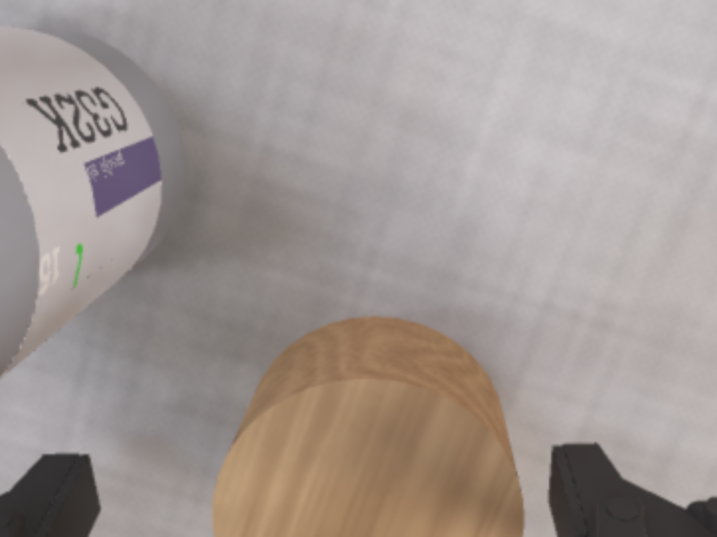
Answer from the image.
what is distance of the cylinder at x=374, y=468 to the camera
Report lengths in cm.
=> 13.0 cm
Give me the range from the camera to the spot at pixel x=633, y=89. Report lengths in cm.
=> 13.8 cm
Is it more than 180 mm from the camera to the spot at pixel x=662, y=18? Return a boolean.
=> False
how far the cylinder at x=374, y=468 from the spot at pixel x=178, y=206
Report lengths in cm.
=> 5.9 cm
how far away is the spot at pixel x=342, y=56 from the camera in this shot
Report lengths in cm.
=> 14.0 cm
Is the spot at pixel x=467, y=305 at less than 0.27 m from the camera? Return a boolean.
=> True
